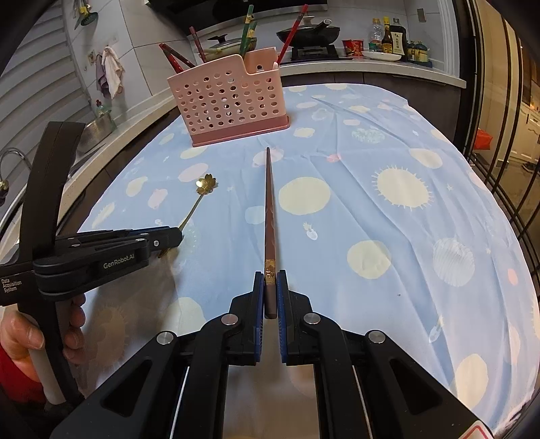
**Question:** How far does the camera sit from pixel 257,208?
**Answer:** 20.5 cm

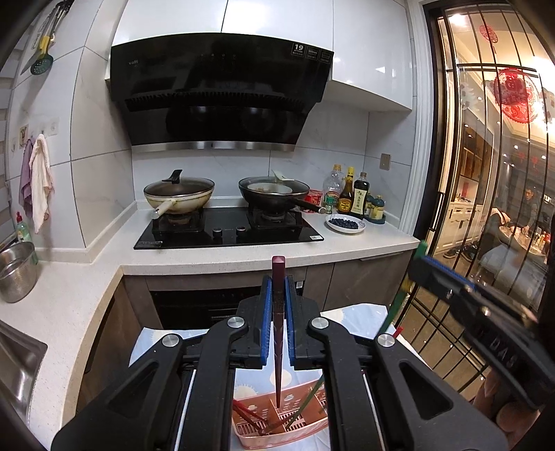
**Question:** How far does the camera sit from pixel 146,164?
**Answer:** 97.8 cm

